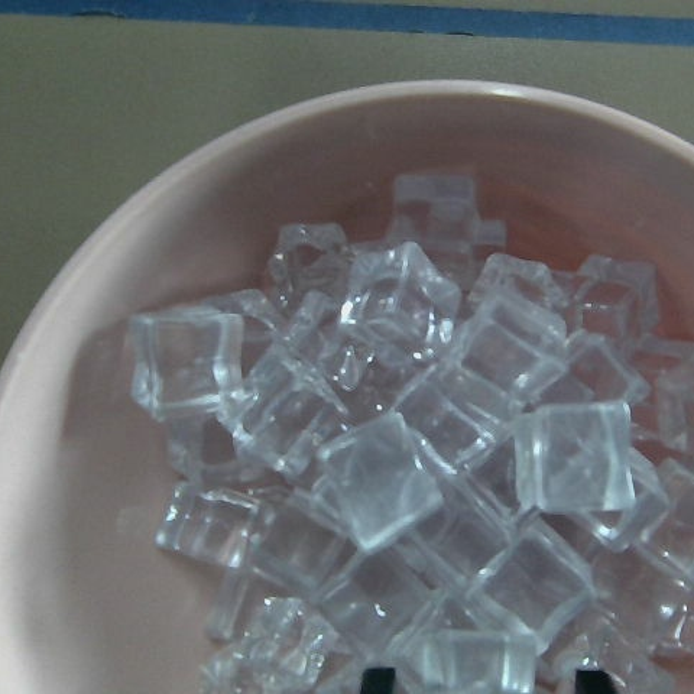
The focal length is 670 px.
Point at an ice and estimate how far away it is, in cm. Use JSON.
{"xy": [573, 447], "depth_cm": 14.6}
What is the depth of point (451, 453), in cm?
16.1
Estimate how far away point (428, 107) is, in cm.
14.8
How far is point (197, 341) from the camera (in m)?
0.166
